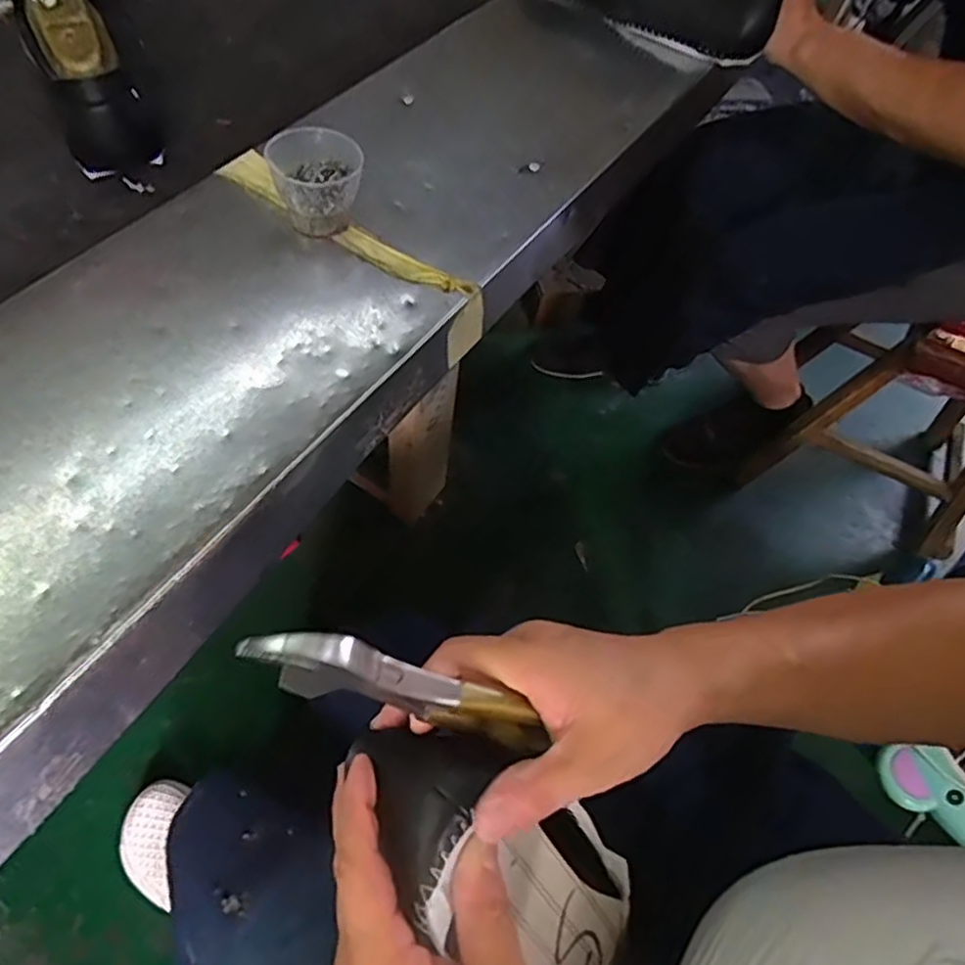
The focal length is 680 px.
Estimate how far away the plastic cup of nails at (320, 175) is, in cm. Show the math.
Opposite edges: (315, 126), (315, 238)
True size ≈ 8.0 cm
Size in the image = 238 − 126 = 112 px
Depth = focal length × true size / size in the image = 680 × 8.0 / 112 = 48.6 cm
